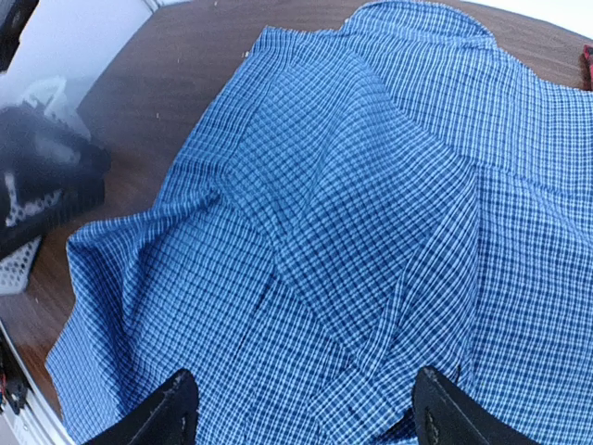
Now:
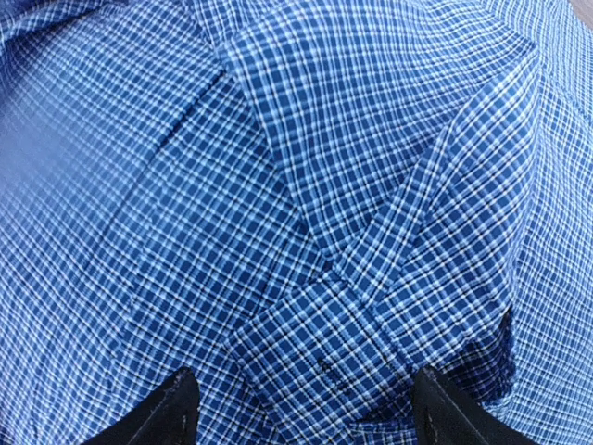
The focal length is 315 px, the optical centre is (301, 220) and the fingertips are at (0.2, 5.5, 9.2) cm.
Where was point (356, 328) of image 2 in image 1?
[365, 390]
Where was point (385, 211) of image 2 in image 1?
[377, 328]
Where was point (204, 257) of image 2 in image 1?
[289, 365]
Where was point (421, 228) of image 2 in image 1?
[397, 334]
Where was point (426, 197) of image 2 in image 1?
[396, 317]
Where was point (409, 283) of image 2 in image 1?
[391, 364]
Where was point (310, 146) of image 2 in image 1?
[331, 304]
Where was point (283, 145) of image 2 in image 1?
[317, 308]
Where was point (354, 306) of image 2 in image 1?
[364, 379]
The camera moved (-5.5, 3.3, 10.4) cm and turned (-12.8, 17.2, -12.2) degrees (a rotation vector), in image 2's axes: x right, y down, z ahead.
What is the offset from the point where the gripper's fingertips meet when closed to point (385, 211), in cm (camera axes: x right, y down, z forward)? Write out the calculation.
Match in image 1: (377, 328)
Lens distortion: small
With the camera's turn undone = (377, 328) rotated by (12.8, -17.2, 12.2) degrees = (264, 255)
Shift in x = 264 - 385 = -121 px
Pixels from centre = 264 - 301 = -37 px
Depth = (focal length * move right - pixels from centre * move ahead) / shift = (315 * (-5.5) - (-37) * 10.4) / (-121) = (-1732.5 - (-384.8)) / (-121) = -1347.7 / (-121) = 11.1 cm
Right of the camera = (x - centre x) * depth / focal length = (385 - 301) * 11.1 / 315 = 3.0 cm
Down from the camera = (y - centre y) * depth / focal length = (211 - 220) * 11.1 / 315 = -0.3 cm
Offset = (right, down, depth) - fingertips = (3.0, -0.3, 11.1) - (0.2, 5.5, 9.2) = (2.8, -5.8, 1.9) cm
Between the fingers? no
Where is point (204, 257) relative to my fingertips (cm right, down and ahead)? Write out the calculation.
Match in image 1: (289, 365)
Lens distortion: small
With the camera's turn undone = (289, 365) rotated by (12.8, -17.2, 12.2) degrees = (171, 278)
Shift in x = 171 - 204 = -33 px
Pixels from centre = 171 - 301 = -130 px
Depth = (focal length * move right - pixels from centre * move ahead) / shift = (315 * (-5.5) - (-130) * 10.4) / (-33) = (-1732.5 - (-1352)) / (-33) = -380.5 / (-33) = 11.5 cm
Right of the camera ≈ -3.7 cm
Down from the camera ≈ 1.4 cm
Offset = (right, down, depth) - fingertips = (-3.7, 1.4, 11.5) - (0.2, 5.5, 9.2) = (-3.9, -4.1, 2.3) cm
Between the fingers? no
